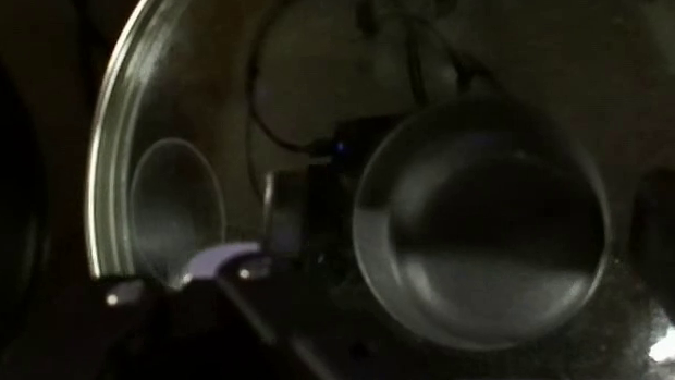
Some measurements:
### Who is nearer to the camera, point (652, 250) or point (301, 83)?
Point (652, 250) is closer to the camera.

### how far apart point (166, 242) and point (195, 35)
I'd say 55 mm.

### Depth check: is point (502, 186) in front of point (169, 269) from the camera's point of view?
Yes.

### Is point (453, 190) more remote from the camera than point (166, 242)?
No.

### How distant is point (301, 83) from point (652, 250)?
It comes to 93 mm.

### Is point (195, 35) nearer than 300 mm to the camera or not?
Yes.

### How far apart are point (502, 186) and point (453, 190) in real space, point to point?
It's about 9 mm.

